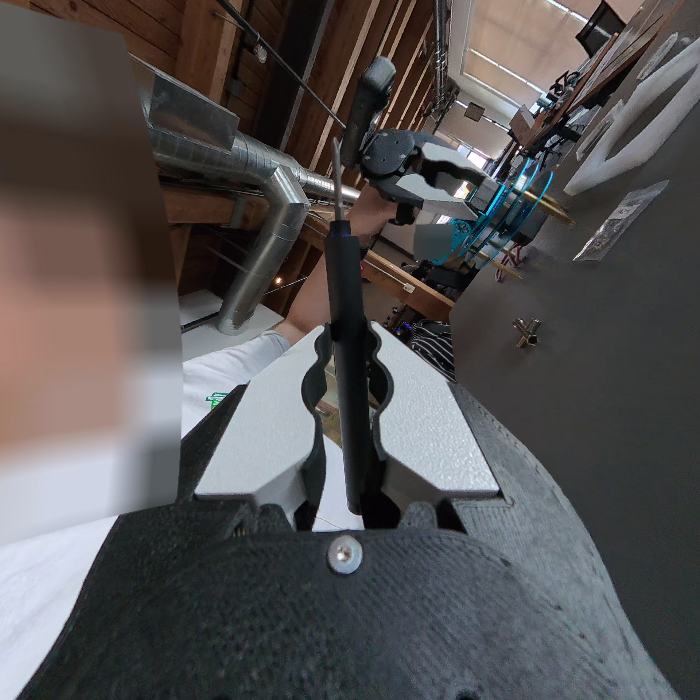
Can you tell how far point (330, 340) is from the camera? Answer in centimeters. about 13.2 centimeters
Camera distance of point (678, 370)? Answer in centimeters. about 12.5 centimeters
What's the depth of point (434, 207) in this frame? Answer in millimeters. about 340 millimeters
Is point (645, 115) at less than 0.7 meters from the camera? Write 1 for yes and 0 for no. 1
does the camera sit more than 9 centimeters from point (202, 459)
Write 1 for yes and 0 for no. 0
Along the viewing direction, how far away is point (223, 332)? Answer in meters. about 3.519 meters
